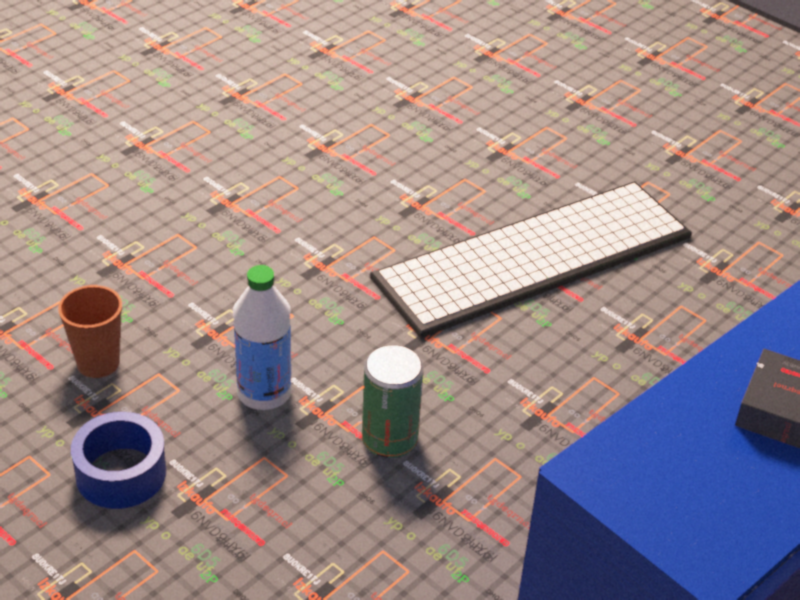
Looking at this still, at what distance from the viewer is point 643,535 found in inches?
43.25

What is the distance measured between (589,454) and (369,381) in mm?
420

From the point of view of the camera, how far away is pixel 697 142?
209.4 centimetres

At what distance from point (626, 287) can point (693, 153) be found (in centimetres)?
33.5

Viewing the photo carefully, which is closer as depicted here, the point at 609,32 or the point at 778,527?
the point at 778,527

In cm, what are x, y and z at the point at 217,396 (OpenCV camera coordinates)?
(-21.7, 11.5, 166.3)

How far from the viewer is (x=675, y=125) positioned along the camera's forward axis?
6.971 feet

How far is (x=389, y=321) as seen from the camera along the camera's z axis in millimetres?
1773

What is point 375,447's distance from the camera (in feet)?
5.22

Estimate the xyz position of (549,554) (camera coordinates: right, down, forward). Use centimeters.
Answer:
(12.7, 21.6, 118.5)

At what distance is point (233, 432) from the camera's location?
5.319ft

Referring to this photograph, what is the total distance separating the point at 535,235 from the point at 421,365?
1.342ft

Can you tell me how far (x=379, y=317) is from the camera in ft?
5.83

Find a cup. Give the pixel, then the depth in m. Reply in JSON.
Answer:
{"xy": [93, 340], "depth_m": 1.625}

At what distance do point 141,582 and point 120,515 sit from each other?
0.10 meters

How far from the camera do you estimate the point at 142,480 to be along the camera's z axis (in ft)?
4.97

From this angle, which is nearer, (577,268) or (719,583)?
(719,583)

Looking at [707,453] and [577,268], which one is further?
[577,268]
